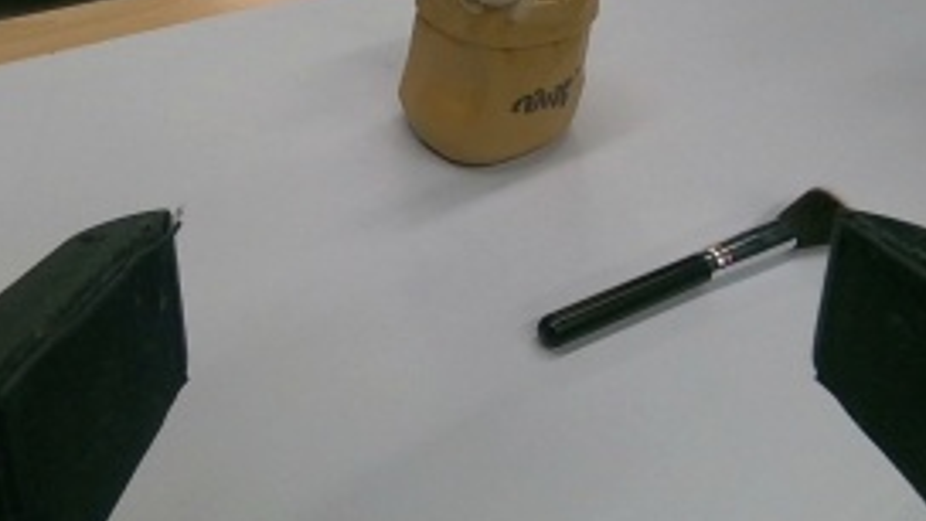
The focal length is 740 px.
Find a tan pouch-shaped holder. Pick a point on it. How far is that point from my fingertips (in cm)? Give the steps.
Where the fingertips would meet: pixel (486, 250), depth ~ 11.4 cm
Tan pouch-shaped holder: pixel (488, 90), depth ~ 30.7 cm
Ahead = object depth - fingertip depth = 30.7 - 11.4 = 19.3 cm
Right of the fingertips ~ 1.7 cm
Down from the fingertips ~ -5.3 cm
Total distance = sqrt(ahead**2 + right**2 + down**2) = sqrt(19.3**2 + 1.7**2 + (-5.3)**2) = 20.1 cm
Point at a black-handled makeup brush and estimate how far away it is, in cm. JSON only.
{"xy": [801, 226], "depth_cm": 29.5}
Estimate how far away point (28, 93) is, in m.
0.362
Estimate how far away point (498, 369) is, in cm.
25.0
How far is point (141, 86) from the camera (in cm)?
37.2
